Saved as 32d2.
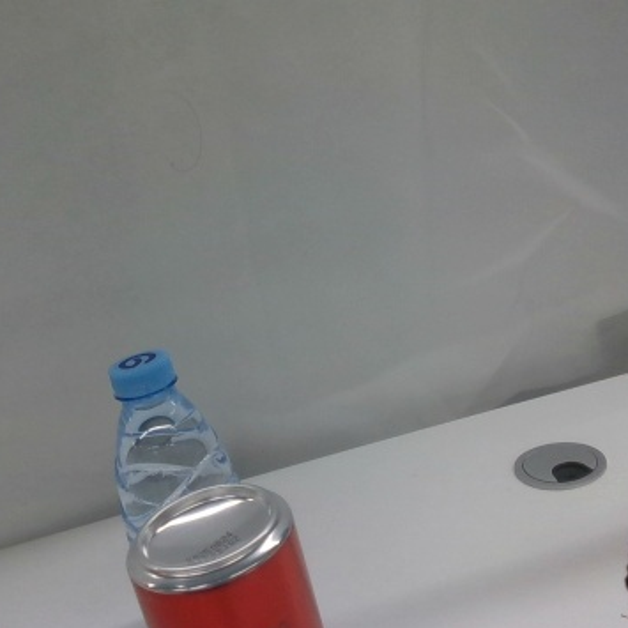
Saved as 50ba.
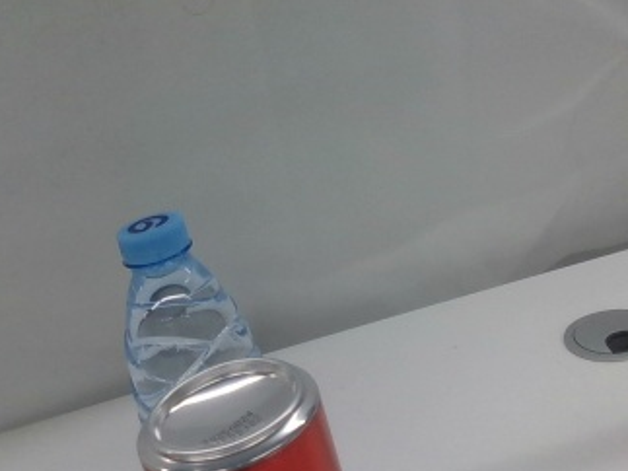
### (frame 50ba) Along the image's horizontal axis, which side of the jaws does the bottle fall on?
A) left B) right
A)

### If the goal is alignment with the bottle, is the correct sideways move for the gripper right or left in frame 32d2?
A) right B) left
B)

